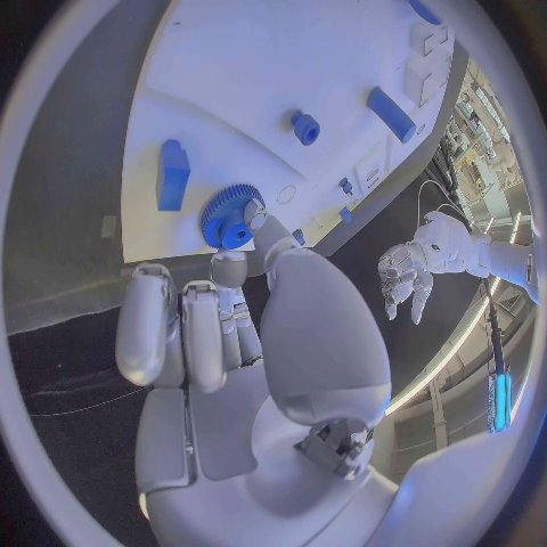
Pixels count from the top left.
Estimate depth: the surface at (x=347, y=185). Answer in mm. Roughly is fine. Answer in a sentence.
From where the picture was taken, the surface at (x=347, y=185) is about 182 millimetres away.
What's the depth to the surface at (x=201, y=239)? Answer in mm. Roughly is fine. Answer in a sentence.
Measured from the camera, the surface at (x=201, y=239) is 143 millimetres away.
Answer this for the image: the surface at (x=294, y=204) closer to the camera than the surface at (x=196, y=207)? Answer yes or no.
No
Which sits closer to the camera, the surface at (x=308, y=236) or the surface at (x=229, y=137), in this frame? Answer in a sentence.
Measured from the camera, the closer of the surface at (x=308, y=236) and the surface at (x=229, y=137) is the surface at (x=229, y=137).
what is distance of the surface at (x=365, y=130) to the camera
Answer in mm. Roughly is fine. Answer in a sentence.
The surface at (x=365, y=130) lies at roughly 104 millimetres from the camera.
Please give distance of the surface at (x=347, y=185) from the surface at (x=196, y=207). Answer in mm. Roughly is fine. Answer in a sentence.
The surface at (x=347, y=185) and the surface at (x=196, y=207) sit about 189 millimetres from each other.
